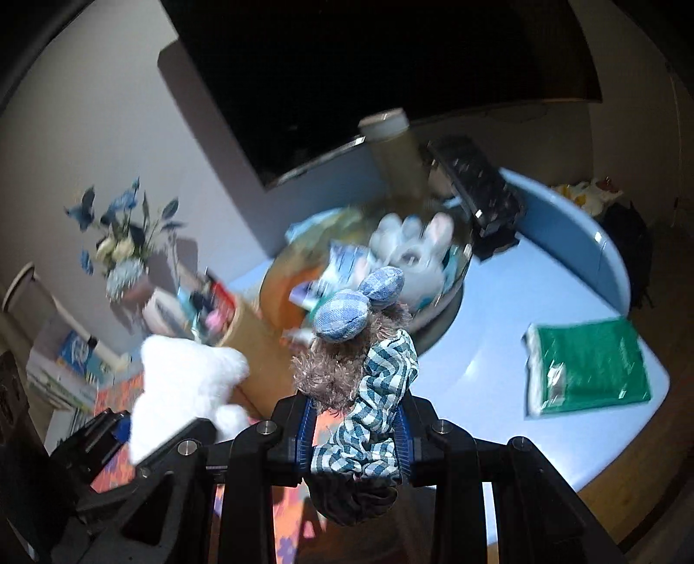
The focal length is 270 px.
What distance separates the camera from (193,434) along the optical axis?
0.107 m

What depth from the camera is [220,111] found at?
0.295 metres

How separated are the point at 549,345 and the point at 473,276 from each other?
0.145 meters

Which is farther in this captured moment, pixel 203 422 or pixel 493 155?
pixel 493 155

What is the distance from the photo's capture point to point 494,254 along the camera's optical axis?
32.6 cm

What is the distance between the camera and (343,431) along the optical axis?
86 millimetres

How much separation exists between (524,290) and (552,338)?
8.6cm

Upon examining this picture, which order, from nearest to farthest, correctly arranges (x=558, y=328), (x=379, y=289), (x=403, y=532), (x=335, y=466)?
(x=335, y=466) → (x=379, y=289) → (x=403, y=532) → (x=558, y=328)

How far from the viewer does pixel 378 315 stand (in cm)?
10.1

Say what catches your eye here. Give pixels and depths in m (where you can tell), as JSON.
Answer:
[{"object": "green packet", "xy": [588, 367]}, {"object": "blue table", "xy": [499, 347], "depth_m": 0.241}, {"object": "bowl", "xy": [461, 260], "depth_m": 0.245}, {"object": "white plush toy", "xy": [181, 386], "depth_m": 0.121}, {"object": "small brown plush bear", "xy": [347, 369], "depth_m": 0.093}]

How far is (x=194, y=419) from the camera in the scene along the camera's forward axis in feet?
0.372

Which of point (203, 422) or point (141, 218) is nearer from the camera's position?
point (203, 422)

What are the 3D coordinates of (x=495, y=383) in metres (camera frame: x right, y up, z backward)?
(0.136, -0.071, -0.219)

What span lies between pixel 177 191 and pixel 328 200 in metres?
0.332

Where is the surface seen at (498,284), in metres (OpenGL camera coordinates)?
(0.182, 0.029, -0.293)

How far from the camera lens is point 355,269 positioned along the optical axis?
13.13 inches

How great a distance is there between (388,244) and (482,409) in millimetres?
203

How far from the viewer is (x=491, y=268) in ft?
1.033
